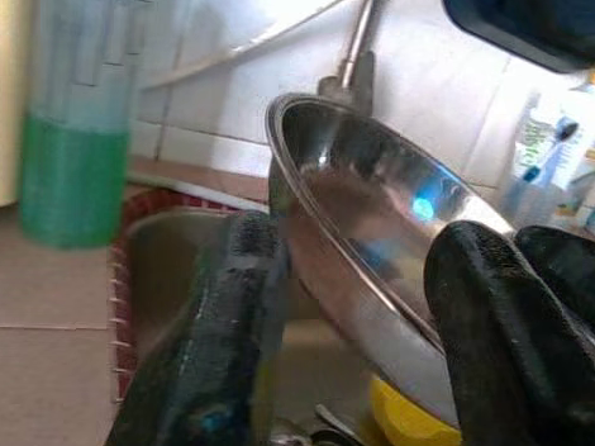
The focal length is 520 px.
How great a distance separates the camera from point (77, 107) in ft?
0.945

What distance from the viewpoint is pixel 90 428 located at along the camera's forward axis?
0.218 m

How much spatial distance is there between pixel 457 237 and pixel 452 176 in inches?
8.46

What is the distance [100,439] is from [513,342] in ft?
0.656

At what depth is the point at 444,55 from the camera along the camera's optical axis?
1.870 feet

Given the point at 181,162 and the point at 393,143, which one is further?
the point at 181,162

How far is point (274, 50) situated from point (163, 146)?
0.470ft

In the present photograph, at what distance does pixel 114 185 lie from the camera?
0.329m

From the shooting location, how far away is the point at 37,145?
0.297 meters

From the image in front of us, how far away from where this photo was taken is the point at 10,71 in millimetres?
276

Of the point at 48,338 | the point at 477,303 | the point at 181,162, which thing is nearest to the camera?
the point at 477,303

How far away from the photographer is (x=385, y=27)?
20.71 inches

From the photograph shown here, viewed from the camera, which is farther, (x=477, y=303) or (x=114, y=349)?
(x=114, y=349)

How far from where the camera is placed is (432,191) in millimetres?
292

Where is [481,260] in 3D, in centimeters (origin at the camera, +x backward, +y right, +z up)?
(-8.3, 3.1, -0.6)

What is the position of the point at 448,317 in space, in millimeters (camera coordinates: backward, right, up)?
(-90, 27, -17)

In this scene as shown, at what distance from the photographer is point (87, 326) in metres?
0.274

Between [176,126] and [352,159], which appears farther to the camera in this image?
[176,126]

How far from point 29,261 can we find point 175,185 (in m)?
0.160

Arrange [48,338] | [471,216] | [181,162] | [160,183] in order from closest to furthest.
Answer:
[48,338] < [471,216] < [160,183] < [181,162]

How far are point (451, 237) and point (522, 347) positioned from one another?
34mm

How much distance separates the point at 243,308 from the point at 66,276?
27.0 centimetres

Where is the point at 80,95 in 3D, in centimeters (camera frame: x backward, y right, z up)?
(-28.6, -12.0, 7.0)
